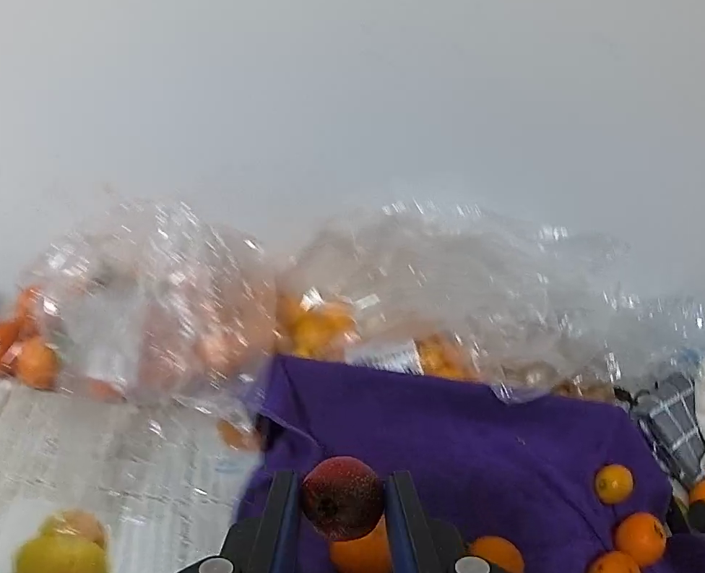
Tell me the distance between the purple towel at (456,448) and the dark red fruit at (343,496). Use inches. No need to be exact.
Answer: 9 in
Tell me the distance between pixel (248,102) and pixel (269,32). Use inches. No need to be exact.
Answer: 2 in
Tell me the distance between pixel (456,448) and pixel (620,413). Use inches. No need to be exact.
Answer: 7 in
Tell me the distance between pixel (261,428) and pixel (340,465). Use inches. No need to be exact.
Answer: 6 in
Which is at less depth: the purple towel at (456,448) or the dark red fruit at (343,496)?
Answer: The dark red fruit
Depth reading at pixel (340,465), in inches? No need to be exact.
Answer: 4 in
Depth of pixel (240,313) from the viewer, in inches? No need to be exact.
Answer: 11 in
From the camera's point of view, which is nearer: pixel (261,428) or pixel (456,448)?
Answer: Pixel (261,428)
